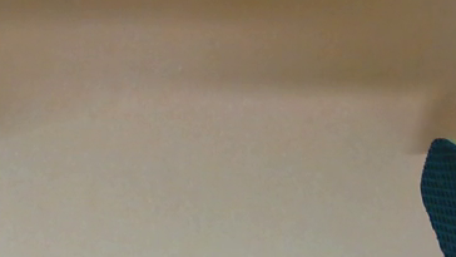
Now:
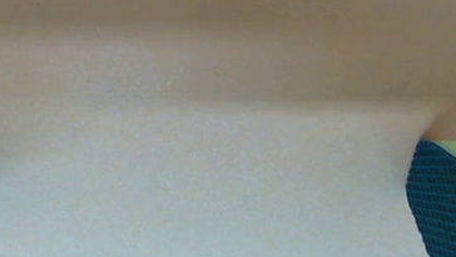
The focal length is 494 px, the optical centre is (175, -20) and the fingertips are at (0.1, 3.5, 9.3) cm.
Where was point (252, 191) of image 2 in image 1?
[257, 174]
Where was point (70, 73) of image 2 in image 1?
[88, 57]
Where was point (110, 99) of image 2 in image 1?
[125, 83]
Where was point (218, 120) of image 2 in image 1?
[225, 104]
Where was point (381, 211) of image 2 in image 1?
[380, 193]
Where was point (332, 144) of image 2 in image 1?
[330, 127]
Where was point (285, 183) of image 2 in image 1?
[287, 166]
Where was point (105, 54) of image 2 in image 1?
[121, 38]
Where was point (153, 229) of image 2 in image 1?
[166, 213]
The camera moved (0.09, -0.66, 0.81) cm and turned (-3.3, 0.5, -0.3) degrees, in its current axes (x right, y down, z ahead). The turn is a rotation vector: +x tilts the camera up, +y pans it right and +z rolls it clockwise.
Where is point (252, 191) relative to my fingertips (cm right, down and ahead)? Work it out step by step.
Match in image 1: (257, 174)
Lens distortion: small
Without the rotation = (257, 174) rotated by (3.3, -0.5, 0.3) degrees = (250, 142)
Parallax in y = 142 - 191 = -49 px
Pixels from centre = 142 - (-20) = 162 px
Depth = (focal length * move down - pixels from centre * move ahead) / parallax = (494 * (-0.66) - 162 * 0.81) / (-49) = (-326.04 - 131.22) / (-49) = -457.26 / (-49) = 9.3 cm
Right of the camera = (x - centre x) * depth / focal length = (252 - 175) * 9.3 / 494 = 1.4 cm
Down from the camera = (y - centre y) * depth / focal length = (191 - (-20)) * 9.3 / 494 = 4.0 cm
From the fingertips = (right, down, depth) - fingertips = (1.4, 4.0, 9.3) - (0.1, 3.5, 9.3) = (1.3, 0.5, 0.0) cm
Between the fingers? yes
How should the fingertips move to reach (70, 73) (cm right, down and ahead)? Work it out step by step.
Match in image 1: (88, 57)
Lens distortion: small
Without the rotation = (88, 57) rotated by (3.3, -0.5, 0.3) degrees = (84, 28)
Parallax in y = 28 - 73 = -45 px
Pixels from centre = 28 - (-20) = 48 px
Depth = (focal length * move down - pixels from centre * move ahead) / parallax = (494 * (-0.66) - 48 * 0.81) / (-45) = (-326.04 - 38.88) / (-45) = -364.92 / (-45) = 8.1 cm
Right of the camera = (x - centre x) * depth / focal length = (70 - 175) * 8.1 / 494 = -1.7 cm
Down from the camera = (y - centre y) * depth / focal length = (73 - (-20)) * 8.1 / 494 = 1.5 cm
From the fingertips = (right, down, depth) - fingertips = (-1.7, 1.5, 8.1) - (0.1, 3.5, 9.3) = (-1.8, -2.0, -1.2) cm
Between the fingers? no
